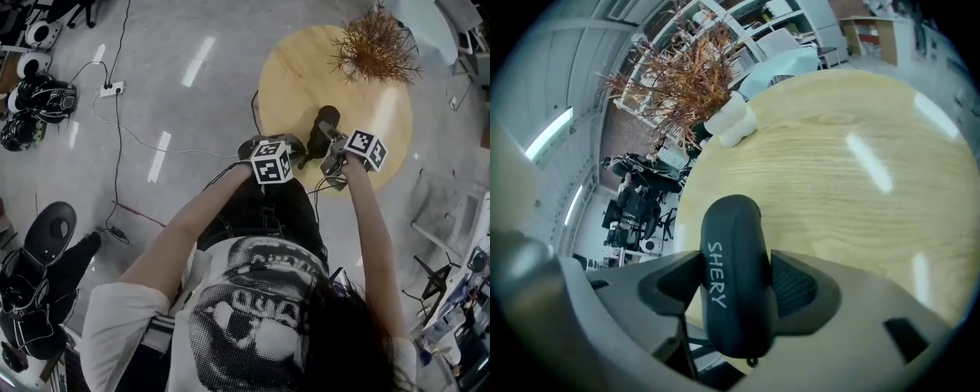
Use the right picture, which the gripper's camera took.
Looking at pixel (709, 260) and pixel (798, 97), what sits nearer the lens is pixel (709, 260).
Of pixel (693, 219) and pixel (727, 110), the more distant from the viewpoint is pixel (693, 219).
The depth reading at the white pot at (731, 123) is 19.7 cm.
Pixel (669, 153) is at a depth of 234.6 cm.
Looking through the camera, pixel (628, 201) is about 151.9 cm away.
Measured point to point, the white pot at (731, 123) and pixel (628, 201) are 221.6 cm apart.
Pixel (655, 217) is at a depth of 166.3 cm.
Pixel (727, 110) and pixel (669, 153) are 273.9 cm apart.
